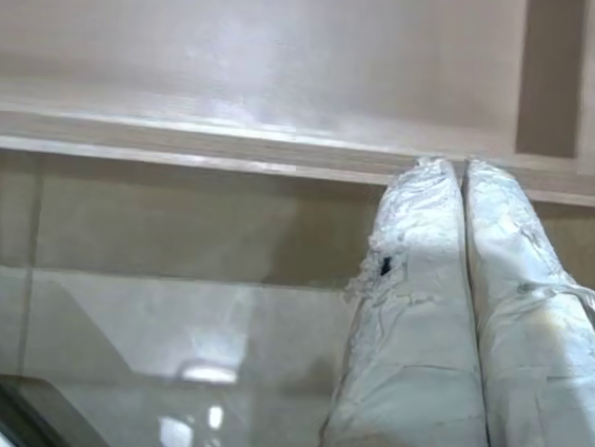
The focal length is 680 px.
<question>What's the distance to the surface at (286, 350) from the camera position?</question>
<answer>789 millimetres.</answer>
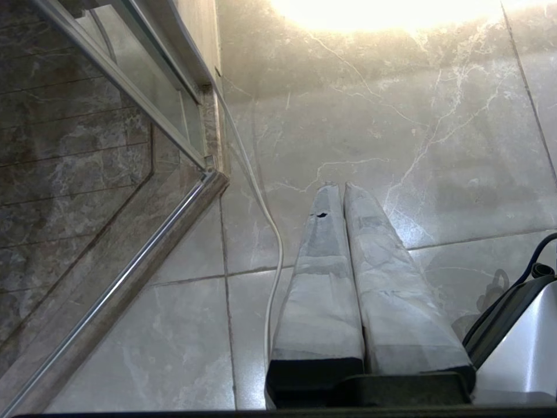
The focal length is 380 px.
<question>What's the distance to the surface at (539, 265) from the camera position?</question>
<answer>385 millimetres.</answer>
